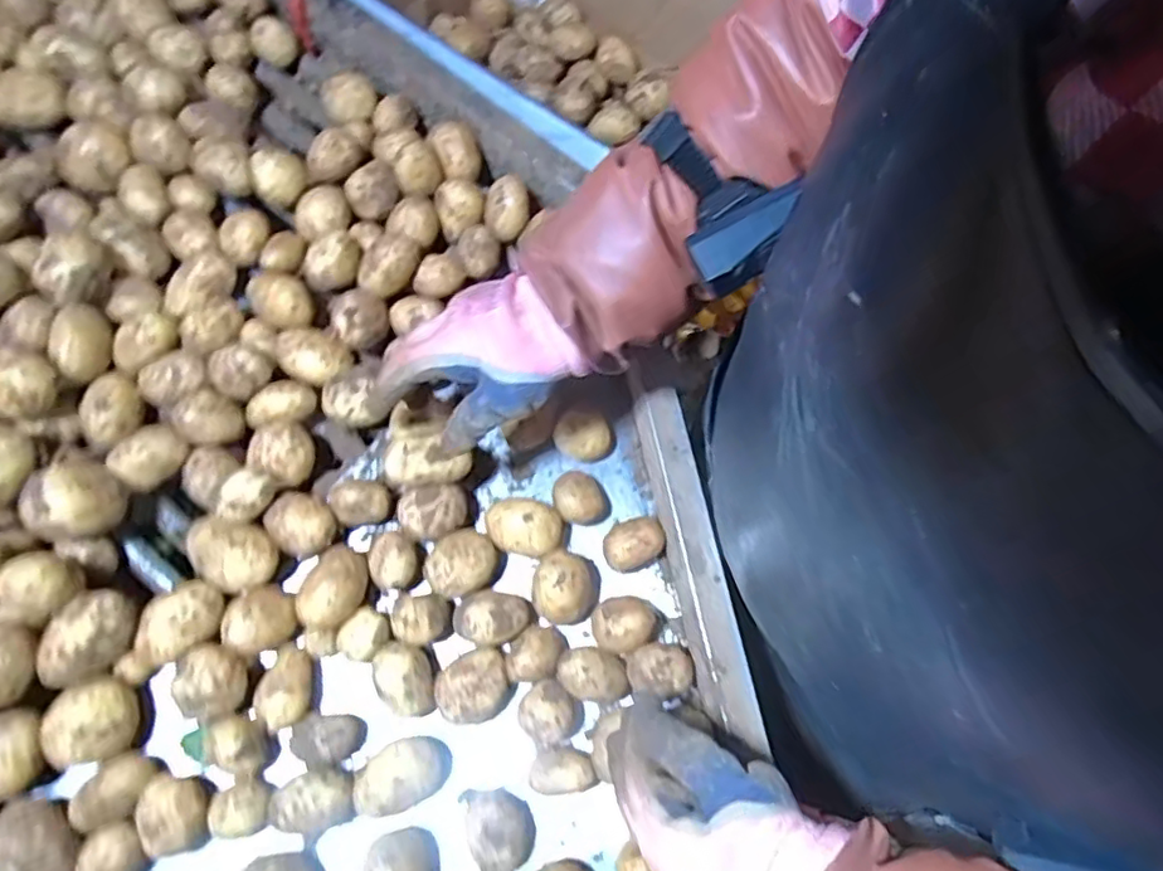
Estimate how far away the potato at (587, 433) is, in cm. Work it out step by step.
Endpoints: (552, 436), (614, 437)
Physical span ~ 4.9 cm
Span in pixels = sqrt((614 - 552)**2 + (437 - 436)**2) = 62 px
Focal length ~ 710 px
Distance = focal length * physical span / span in pixels = 710 * 4.9 / 62 = 56.1 cm
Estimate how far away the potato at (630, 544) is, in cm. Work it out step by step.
Endpoints: (602, 544), (665, 544)
Physical span ~ 4.7 cm
Span in pixels = 665 - 602 = 63 px
Distance = focal length * physical span / span in pixels = 710 * 4.7 / 63 = 53.0 cm
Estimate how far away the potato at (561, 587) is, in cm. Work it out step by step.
Endpoints: (565, 550), (565, 625)
Physical span ~ 5.4 cm
Span in pixels = 625 - 550 = 75 px
Distance = focal length * physical span / span in pixels = 710 * 5.4 / 75 = 51.1 cm
